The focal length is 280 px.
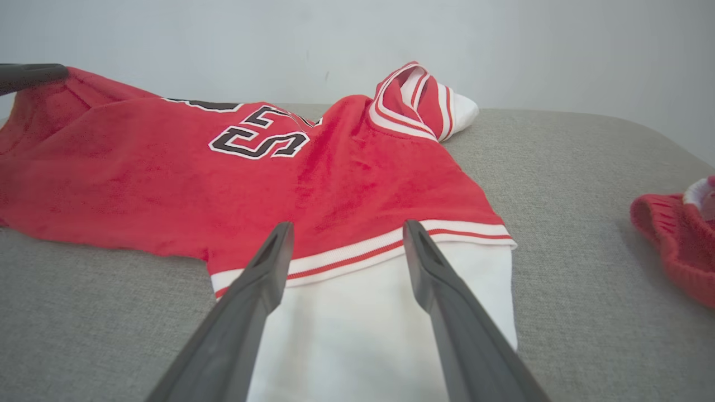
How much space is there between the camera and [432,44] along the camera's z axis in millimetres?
459

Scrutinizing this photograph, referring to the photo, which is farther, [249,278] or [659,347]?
[659,347]

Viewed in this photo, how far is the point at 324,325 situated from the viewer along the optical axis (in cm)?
13.2

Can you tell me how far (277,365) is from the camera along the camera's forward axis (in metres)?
0.120

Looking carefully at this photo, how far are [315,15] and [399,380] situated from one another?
54.8 centimetres

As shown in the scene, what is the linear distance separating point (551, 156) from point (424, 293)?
0.761 feet

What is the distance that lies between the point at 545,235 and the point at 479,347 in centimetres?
13.9

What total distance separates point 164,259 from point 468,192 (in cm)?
19.5

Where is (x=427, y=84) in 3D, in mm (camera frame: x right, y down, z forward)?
(66, -133, 262)

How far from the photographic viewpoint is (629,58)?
42.5 centimetres

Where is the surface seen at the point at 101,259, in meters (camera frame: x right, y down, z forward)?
(-0.159, 0.023, 0.162)

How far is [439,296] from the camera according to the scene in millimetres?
77

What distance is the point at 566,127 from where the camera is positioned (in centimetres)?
30.1

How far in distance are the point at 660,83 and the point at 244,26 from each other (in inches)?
28.98

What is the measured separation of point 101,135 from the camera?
0.650ft

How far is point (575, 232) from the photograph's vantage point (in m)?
0.171

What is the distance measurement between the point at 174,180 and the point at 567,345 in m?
0.250

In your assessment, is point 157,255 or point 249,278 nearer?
point 249,278

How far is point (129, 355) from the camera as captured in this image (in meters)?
0.125

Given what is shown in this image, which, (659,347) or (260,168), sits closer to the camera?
(659,347)

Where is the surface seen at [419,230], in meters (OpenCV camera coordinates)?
(0.023, 0.003, 0.102)

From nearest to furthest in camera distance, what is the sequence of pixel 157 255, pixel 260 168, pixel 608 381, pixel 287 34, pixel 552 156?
pixel 608 381, pixel 157 255, pixel 260 168, pixel 552 156, pixel 287 34

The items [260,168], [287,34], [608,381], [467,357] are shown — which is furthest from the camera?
[287,34]
